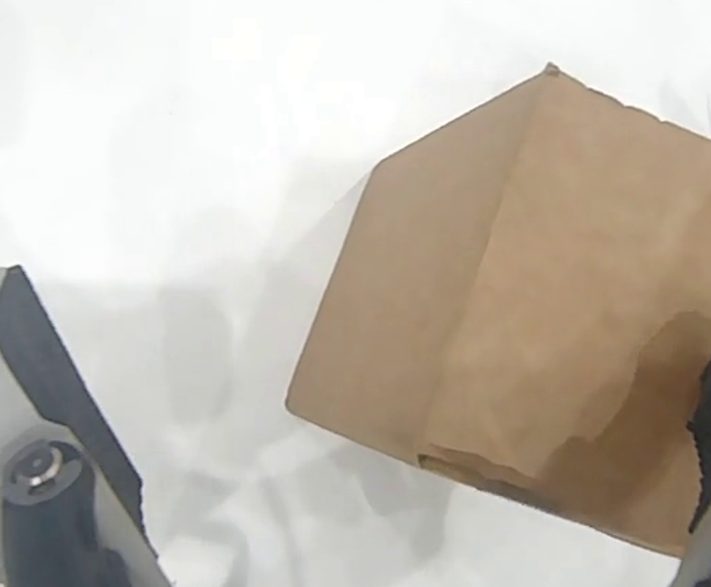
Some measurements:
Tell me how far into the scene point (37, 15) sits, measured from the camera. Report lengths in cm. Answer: 17
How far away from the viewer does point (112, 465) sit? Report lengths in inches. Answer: 4
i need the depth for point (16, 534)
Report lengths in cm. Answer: 7
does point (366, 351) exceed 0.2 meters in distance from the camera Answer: no
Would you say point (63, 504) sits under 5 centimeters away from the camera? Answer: no
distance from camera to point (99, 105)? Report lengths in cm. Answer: 17
